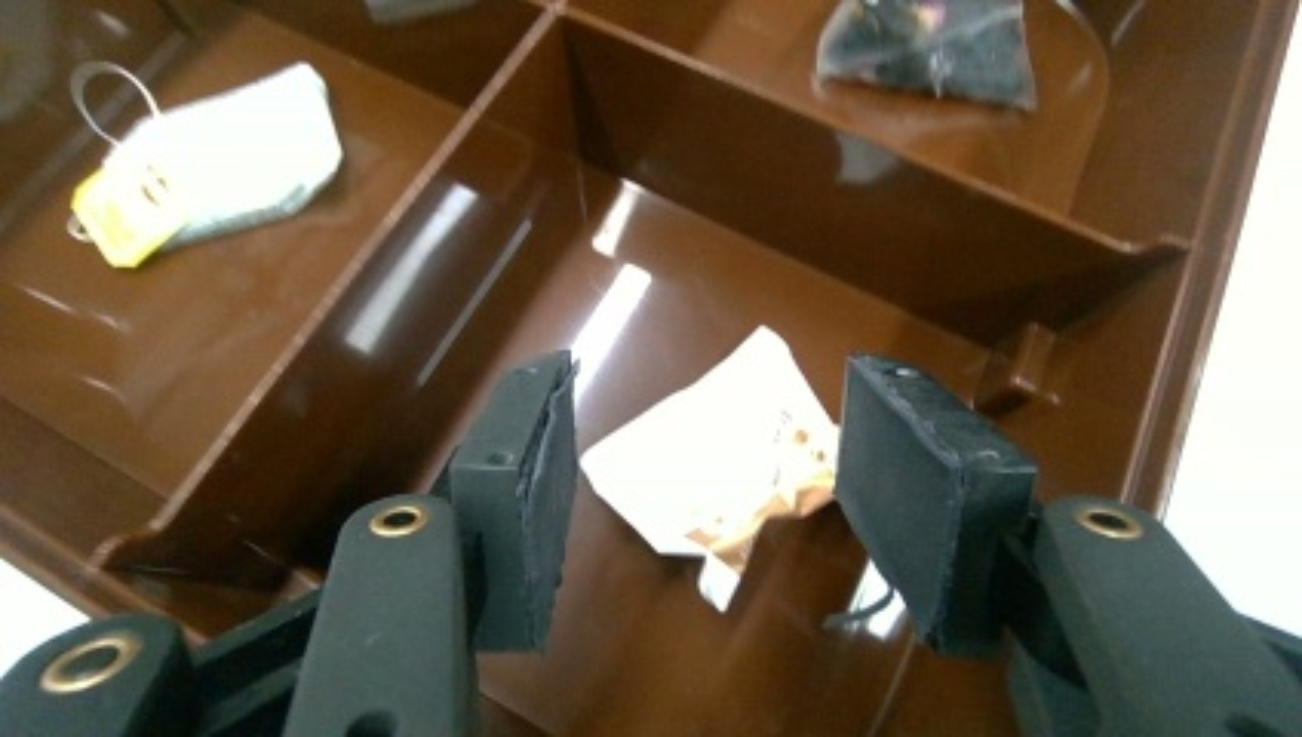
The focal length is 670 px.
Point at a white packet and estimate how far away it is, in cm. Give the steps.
Location: (717, 462)
Opposite edges: (644, 540), (805, 379)
Size in the image = sqrt((805 - 644)^2 + (540 - 379)^2) = 228 px
Actual size: about 4.9 cm
Distance = focal length * actual size / size in the image = 670 * 4.9 / 228 = 14.4 cm
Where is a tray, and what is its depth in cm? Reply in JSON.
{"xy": [1180, 370], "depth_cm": 9.9}
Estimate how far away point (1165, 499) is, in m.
0.091
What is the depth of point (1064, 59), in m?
0.189
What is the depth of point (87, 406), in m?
0.154
